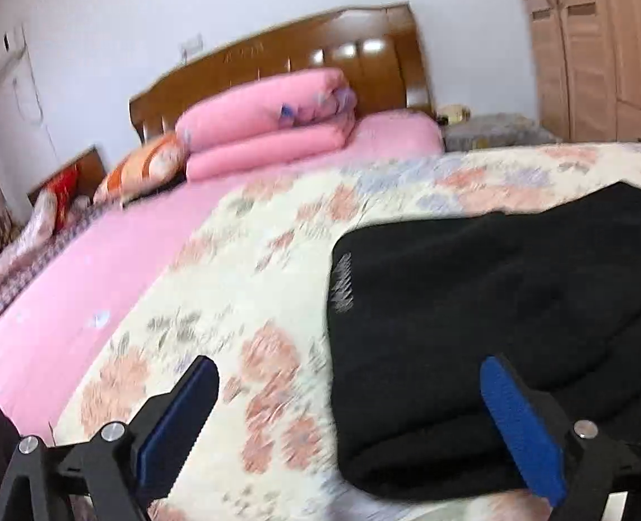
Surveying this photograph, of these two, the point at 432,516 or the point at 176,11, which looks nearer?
the point at 432,516

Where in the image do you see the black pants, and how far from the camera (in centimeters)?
(549, 312), 17.9 centimeters

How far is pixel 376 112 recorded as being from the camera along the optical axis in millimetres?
1549

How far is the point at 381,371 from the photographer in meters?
0.169

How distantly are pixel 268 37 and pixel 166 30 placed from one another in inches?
29.37

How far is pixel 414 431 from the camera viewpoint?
0.470ft

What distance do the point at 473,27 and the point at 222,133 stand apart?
1335 millimetres

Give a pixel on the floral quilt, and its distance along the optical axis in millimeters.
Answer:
[252,278], 401 millimeters

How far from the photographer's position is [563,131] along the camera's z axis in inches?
47.80

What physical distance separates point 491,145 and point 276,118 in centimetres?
90.7

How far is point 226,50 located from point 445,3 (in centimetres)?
118.6

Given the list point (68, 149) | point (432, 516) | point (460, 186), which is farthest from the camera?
point (68, 149)

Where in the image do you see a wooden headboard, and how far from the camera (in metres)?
(297, 49), 1.518 metres

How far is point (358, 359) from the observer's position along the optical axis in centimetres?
18.3

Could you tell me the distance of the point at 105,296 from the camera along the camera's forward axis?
724mm

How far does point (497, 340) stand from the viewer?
0.558ft

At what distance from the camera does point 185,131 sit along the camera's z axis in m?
1.258

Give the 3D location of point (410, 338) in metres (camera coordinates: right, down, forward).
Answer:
(0.050, 0.044, 0.186)

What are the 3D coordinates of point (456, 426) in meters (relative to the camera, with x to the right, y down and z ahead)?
(0.062, 0.077, 0.139)

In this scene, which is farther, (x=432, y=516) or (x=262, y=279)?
(x=262, y=279)
